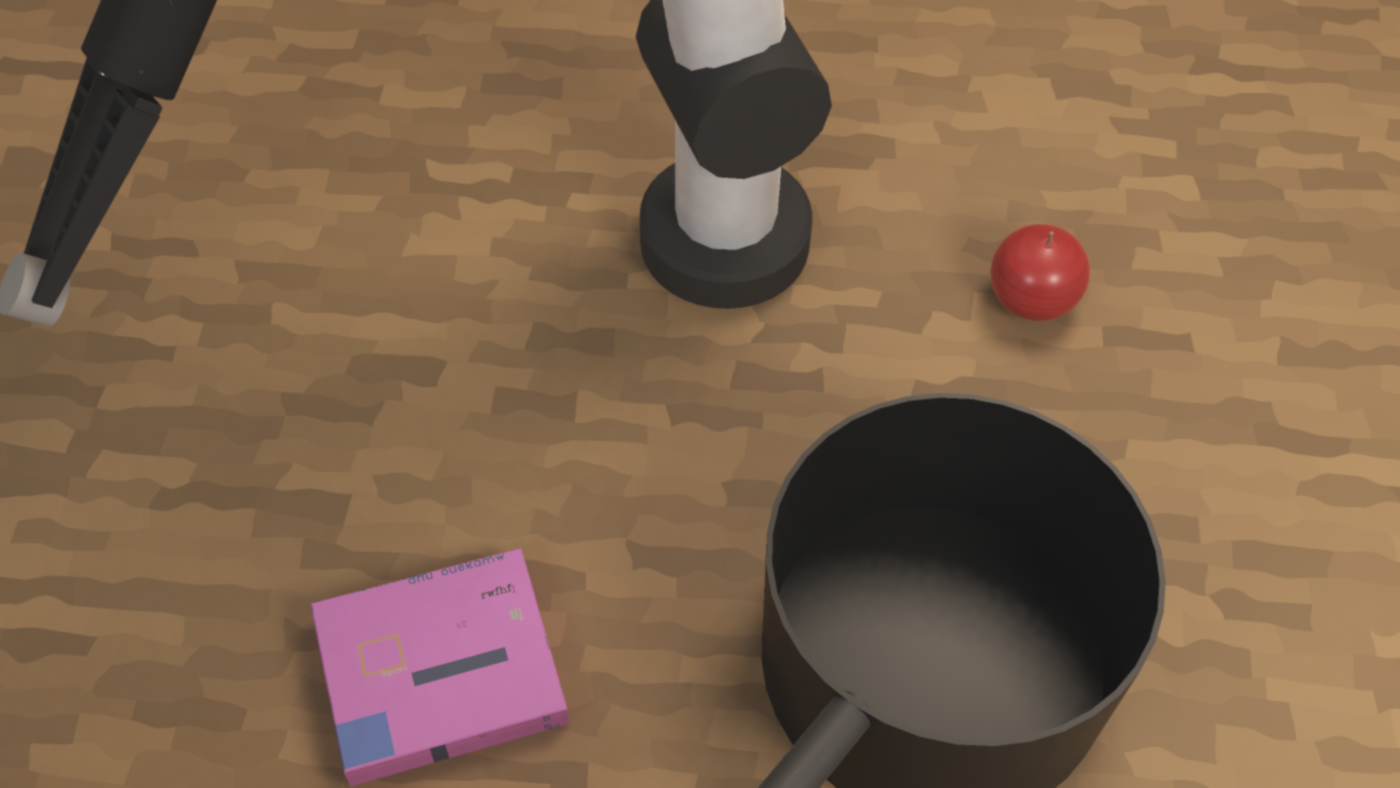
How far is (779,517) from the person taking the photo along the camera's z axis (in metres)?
0.838

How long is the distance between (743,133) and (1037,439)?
0.238 m

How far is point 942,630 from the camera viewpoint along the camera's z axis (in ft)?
2.980

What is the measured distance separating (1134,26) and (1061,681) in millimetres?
540

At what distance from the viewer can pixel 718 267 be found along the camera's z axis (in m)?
1.014

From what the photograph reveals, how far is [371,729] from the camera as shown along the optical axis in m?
0.852

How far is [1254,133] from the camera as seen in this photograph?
44.64 inches

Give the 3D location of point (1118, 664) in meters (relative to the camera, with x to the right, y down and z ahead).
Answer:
(0.224, 0.145, 0.861)

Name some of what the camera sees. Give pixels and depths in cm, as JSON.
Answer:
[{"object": "cylinder", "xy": [24, 290], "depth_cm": 84.5}]

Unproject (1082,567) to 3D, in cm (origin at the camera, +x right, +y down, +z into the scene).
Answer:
(21.6, 9.8, 90.8)

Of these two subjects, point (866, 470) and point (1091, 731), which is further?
point (866, 470)

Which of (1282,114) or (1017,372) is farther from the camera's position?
(1282,114)

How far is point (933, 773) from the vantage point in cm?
78.9

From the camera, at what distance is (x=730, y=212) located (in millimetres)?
993

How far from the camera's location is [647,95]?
114.6 cm

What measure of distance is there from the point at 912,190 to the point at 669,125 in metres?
0.176

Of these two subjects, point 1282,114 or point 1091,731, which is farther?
point 1282,114

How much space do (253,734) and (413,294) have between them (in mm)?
307
